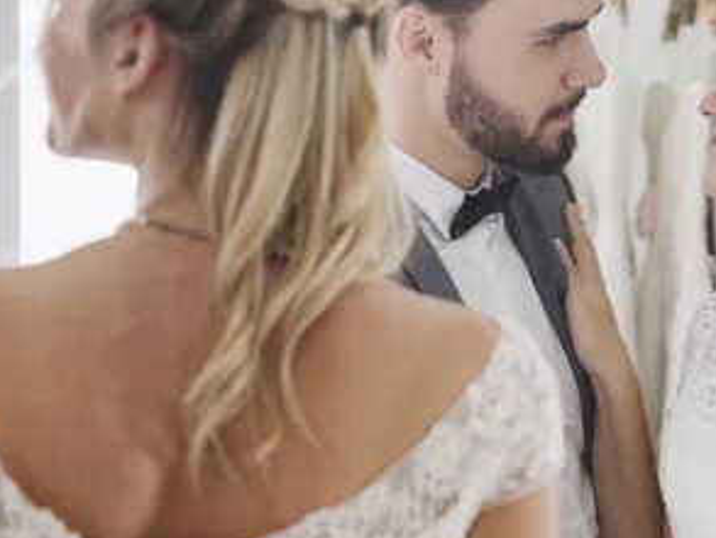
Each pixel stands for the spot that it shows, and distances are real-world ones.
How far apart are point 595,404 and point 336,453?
29 centimetres

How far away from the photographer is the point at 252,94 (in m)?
1.92

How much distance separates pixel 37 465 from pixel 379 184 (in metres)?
0.44

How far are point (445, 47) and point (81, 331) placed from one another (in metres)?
0.48

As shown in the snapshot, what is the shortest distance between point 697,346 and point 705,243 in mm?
106

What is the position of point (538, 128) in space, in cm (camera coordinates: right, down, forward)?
(19, -15, 204)

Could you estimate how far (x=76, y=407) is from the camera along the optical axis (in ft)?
6.28

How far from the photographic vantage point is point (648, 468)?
2010mm

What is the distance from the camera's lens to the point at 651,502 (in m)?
2.01

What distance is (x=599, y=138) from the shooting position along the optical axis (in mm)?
2023

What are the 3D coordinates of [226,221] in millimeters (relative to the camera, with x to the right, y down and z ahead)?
(-129, -47, 1920)

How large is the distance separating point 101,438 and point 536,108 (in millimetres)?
563

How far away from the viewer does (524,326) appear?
2.01 metres

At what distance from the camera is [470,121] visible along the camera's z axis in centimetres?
205

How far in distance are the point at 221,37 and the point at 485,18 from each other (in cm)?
30

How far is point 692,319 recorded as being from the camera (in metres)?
2.01

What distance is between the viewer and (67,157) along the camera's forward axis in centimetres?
200

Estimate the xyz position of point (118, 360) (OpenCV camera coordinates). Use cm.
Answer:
(-23, 9, 192)
